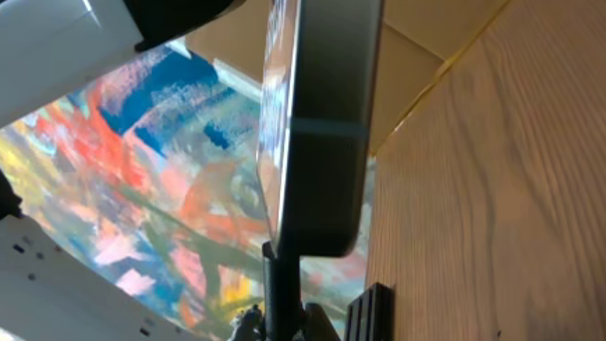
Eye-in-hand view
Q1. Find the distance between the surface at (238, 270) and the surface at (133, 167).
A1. 36.6 centimeters

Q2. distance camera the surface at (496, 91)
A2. 54.2 centimeters

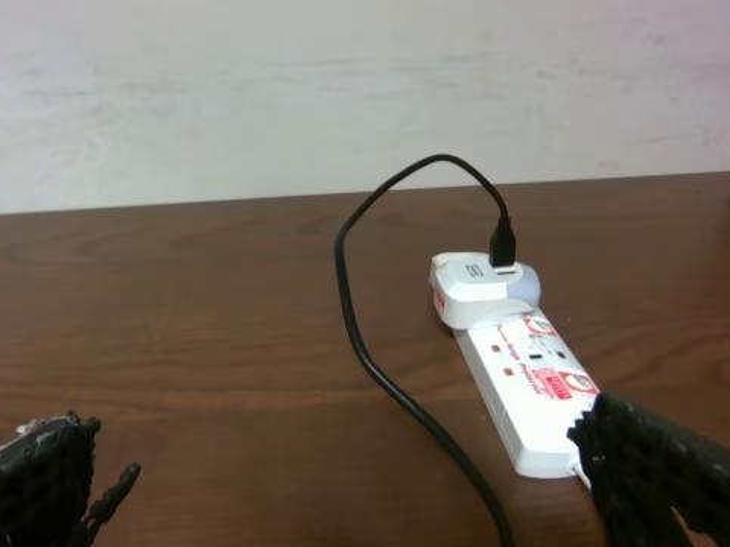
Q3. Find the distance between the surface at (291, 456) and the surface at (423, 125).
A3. 43.0 centimeters

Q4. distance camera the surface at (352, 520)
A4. 25.6 centimeters

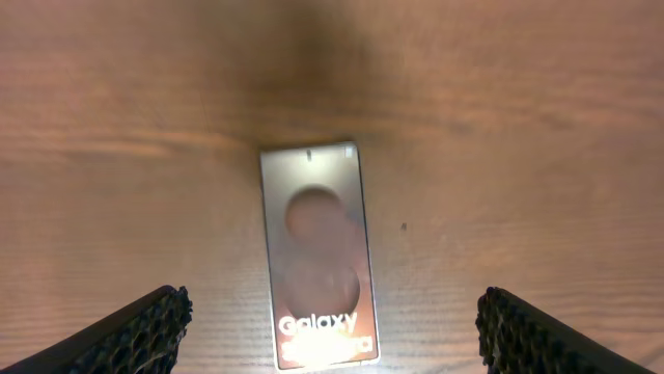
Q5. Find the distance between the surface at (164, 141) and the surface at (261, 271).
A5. 12.5 centimeters

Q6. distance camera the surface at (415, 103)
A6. 27.5 centimeters

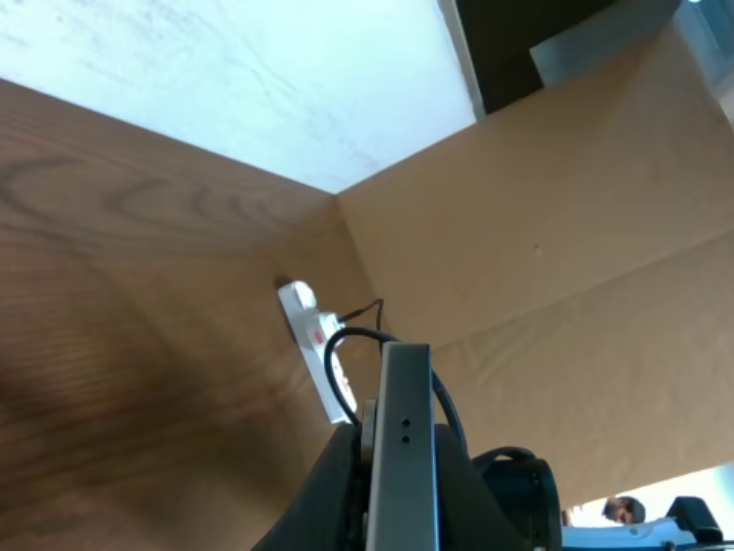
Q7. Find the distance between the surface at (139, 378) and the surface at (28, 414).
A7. 10.1 centimeters

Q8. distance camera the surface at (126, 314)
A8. 45.0 centimeters

